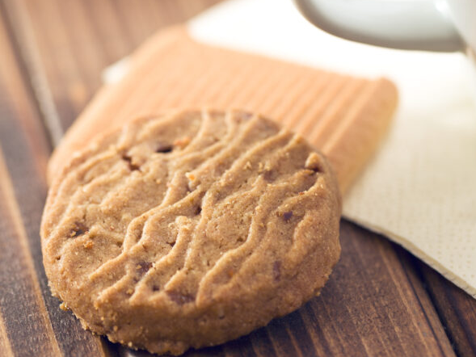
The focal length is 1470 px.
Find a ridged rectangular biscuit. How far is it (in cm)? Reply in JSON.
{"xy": [241, 88], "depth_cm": 33.0}
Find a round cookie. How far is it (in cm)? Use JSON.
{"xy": [189, 230], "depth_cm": 27.9}
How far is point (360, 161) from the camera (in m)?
0.314
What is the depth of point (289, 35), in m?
0.353
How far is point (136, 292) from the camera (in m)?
0.271
